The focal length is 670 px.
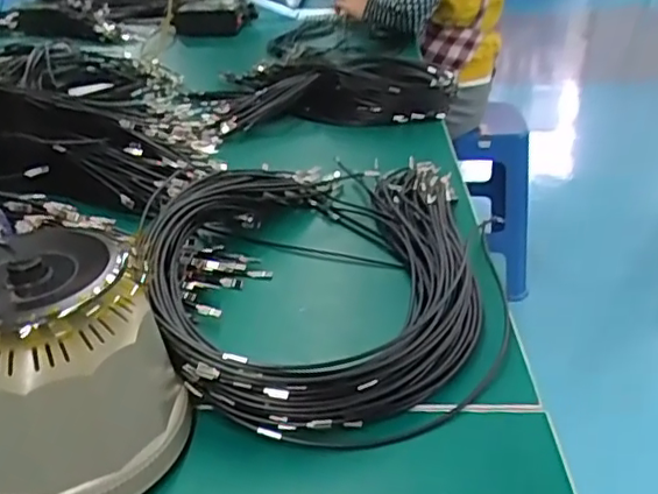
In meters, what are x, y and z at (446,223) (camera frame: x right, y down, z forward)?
(0.120, -0.024, 0.694)

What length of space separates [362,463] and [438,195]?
0.37m

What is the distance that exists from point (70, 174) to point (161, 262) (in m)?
0.33

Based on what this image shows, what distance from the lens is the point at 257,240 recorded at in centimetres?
72.5

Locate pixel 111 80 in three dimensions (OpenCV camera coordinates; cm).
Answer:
(-40.9, -31.2, 125.5)

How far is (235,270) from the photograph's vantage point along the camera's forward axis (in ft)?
2.19

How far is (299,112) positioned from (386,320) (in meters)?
0.56

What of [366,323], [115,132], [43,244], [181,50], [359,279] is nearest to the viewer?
[43,244]

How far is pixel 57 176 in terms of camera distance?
2.643 ft

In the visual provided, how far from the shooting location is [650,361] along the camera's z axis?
6.302ft

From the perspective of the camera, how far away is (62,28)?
1675 millimetres

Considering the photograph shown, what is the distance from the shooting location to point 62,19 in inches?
66.58

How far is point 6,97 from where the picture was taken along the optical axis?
0.86 m

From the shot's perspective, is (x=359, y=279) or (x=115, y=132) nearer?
(x=359, y=279)

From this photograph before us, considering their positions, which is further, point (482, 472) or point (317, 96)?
point (317, 96)

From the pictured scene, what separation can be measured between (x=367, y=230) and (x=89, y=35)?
121.8 centimetres

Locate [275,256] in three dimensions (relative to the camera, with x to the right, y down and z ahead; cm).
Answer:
(-5.6, 1.0, 70.0)

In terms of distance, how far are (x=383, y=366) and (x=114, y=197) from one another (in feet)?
1.49

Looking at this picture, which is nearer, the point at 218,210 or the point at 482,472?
the point at 482,472

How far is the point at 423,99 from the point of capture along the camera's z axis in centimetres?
107.1

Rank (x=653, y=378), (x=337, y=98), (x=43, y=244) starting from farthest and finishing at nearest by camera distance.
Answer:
(x=653, y=378)
(x=337, y=98)
(x=43, y=244)

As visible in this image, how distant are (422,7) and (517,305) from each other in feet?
2.91

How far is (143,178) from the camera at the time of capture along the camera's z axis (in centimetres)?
82.6
